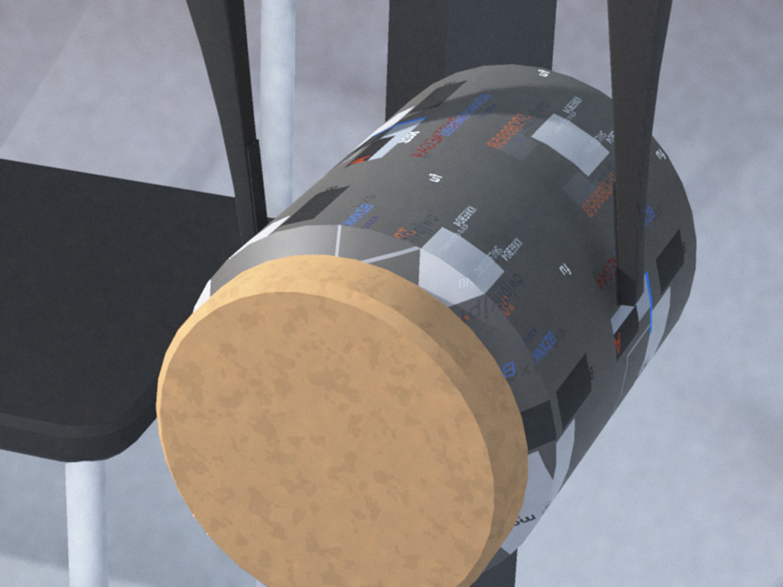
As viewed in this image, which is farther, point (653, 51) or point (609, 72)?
point (609, 72)

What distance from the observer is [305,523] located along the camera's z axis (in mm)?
436

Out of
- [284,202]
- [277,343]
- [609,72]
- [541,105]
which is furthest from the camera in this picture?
[609,72]

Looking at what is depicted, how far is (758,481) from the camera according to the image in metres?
2.352

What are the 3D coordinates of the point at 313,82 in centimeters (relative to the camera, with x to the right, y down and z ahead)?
(-12.3, -33.1, 339.4)

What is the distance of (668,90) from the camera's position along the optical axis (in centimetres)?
341.9

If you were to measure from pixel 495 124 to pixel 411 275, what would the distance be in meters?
0.064

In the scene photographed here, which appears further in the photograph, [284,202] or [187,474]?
[284,202]

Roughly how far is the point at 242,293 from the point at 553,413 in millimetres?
66

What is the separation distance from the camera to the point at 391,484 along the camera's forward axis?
42.3 centimetres

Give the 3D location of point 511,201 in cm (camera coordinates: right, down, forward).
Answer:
(2.5, -1.9, 44.6)

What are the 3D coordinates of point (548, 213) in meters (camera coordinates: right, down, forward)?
(0.033, -0.017, 0.450)

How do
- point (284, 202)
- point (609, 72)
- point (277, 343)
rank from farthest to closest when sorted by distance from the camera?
point (609, 72)
point (284, 202)
point (277, 343)

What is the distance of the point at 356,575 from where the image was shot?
0.436m

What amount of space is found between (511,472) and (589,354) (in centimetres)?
3.9

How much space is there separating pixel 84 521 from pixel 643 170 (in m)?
1.138

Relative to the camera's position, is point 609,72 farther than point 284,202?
Yes

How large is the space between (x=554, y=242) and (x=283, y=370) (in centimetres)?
6.5

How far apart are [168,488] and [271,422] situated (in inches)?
74.41

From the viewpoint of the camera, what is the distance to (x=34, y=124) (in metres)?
3.198

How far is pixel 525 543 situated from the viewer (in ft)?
7.302

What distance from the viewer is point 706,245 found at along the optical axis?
114.10 inches

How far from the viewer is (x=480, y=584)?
56.26 inches
